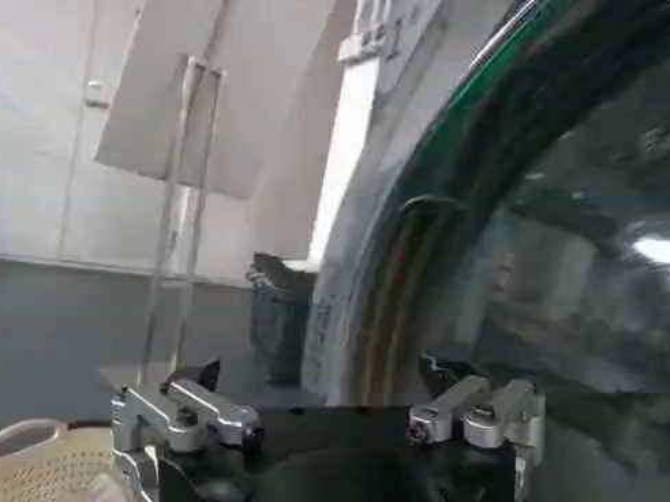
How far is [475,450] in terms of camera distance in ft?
0.430

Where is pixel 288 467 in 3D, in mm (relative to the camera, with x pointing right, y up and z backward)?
(-12, -55, -113)

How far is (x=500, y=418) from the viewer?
13.8cm

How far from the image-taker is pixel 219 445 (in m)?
0.121

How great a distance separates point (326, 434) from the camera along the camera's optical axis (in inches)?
5.26

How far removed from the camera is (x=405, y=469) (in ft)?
0.388

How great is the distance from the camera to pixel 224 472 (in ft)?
0.365

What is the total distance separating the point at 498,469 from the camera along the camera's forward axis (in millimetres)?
125

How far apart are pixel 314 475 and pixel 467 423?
50 millimetres

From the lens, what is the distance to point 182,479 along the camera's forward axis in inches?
4.40

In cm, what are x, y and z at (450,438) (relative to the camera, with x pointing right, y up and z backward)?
(3.4, -5.6, -13.6)

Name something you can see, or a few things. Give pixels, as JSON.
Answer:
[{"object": "curved glass", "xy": [596, 274]}]
